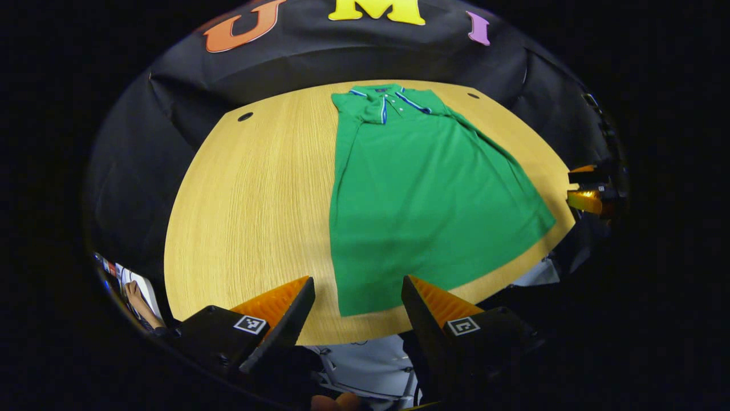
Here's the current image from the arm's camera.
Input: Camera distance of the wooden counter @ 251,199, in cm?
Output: Estimated at 23.5 centimetres.
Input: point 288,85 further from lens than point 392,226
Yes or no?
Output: Yes.
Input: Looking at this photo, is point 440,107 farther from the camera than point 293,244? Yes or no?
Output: Yes.
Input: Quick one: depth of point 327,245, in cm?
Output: Depth: 20.2 centimetres.
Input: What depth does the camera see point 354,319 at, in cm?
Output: 15.7 centimetres from the camera.
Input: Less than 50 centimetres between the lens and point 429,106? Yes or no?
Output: Yes.
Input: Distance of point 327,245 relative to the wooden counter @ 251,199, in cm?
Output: About 14.5 centimetres.
